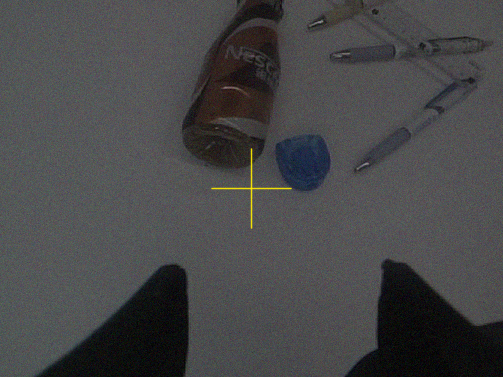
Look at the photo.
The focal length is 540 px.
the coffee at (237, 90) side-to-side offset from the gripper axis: 2.8 cm left.
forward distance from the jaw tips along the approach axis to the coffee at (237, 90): 25.6 cm.
